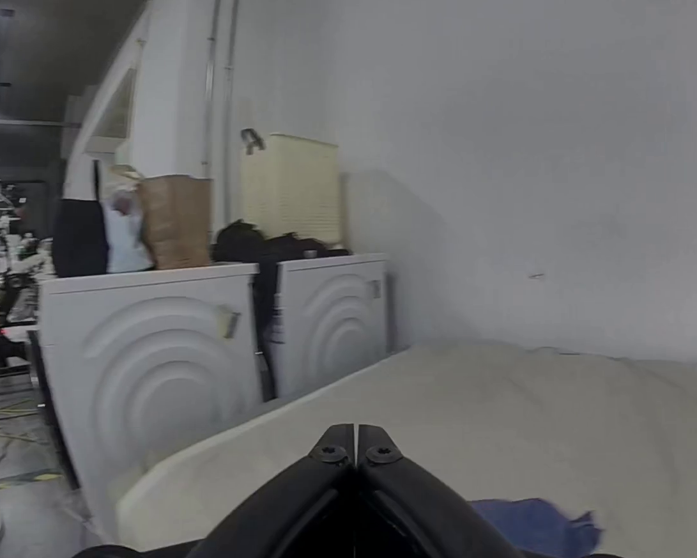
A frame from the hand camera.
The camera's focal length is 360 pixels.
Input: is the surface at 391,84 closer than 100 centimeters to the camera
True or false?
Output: false
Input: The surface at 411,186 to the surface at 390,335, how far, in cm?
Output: 67.5
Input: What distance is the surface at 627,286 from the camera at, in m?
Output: 0.982
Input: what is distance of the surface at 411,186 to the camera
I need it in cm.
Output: 151.5
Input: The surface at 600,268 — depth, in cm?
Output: 104.1
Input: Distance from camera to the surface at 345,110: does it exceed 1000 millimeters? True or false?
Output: true
